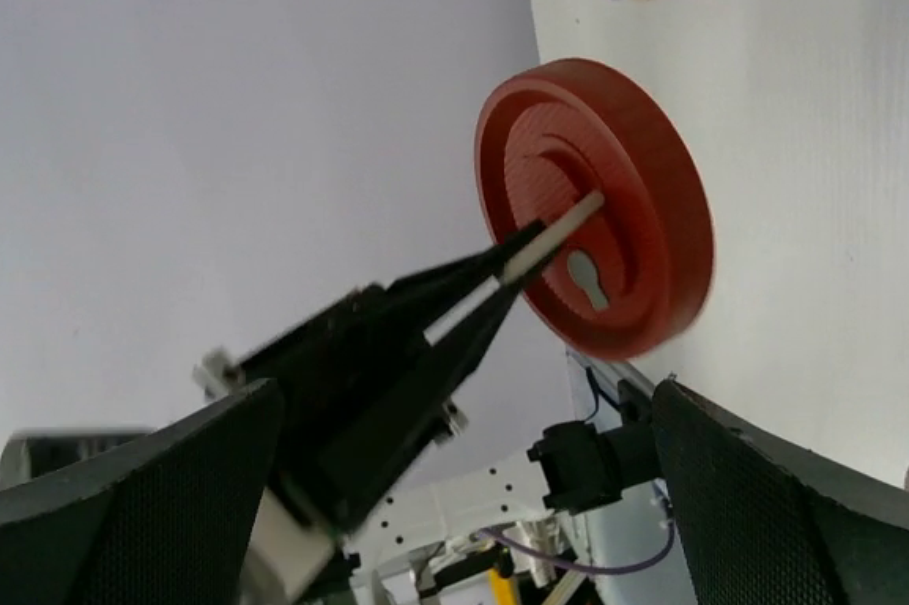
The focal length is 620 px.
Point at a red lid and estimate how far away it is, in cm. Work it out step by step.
Pixel: (567, 129)
Opposite edges: (523, 74), (671, 337)
Size in the image = √((671 − 523)² + (337 − 74)²) = 302 px
Physical size ≈ 10.5 cm
Distance = focal length × physical size ÷ size in the image = 620 × 10.5 ÷ 302 = 21.6 cm
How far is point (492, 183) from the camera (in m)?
0.260
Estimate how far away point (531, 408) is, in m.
0.967
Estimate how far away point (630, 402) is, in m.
0.703
